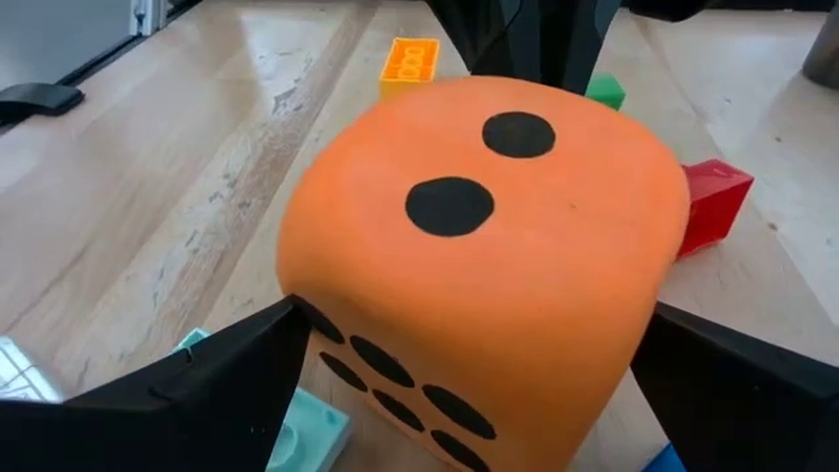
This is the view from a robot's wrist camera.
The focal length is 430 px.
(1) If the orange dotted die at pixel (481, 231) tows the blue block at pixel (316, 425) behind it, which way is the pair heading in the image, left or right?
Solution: right
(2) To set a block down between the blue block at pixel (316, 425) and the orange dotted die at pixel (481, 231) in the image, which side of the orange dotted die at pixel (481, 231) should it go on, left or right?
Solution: left
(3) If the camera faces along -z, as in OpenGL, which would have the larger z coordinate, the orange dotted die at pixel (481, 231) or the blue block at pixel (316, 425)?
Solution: the orange dotted die
